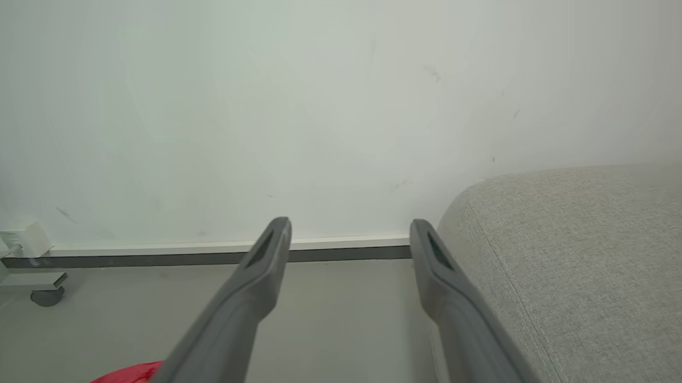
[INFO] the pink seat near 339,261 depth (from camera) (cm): Pink seat not visible
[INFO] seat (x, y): 610,271
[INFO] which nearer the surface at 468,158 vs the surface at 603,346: surface at 603,346
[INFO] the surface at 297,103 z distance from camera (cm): 59.2
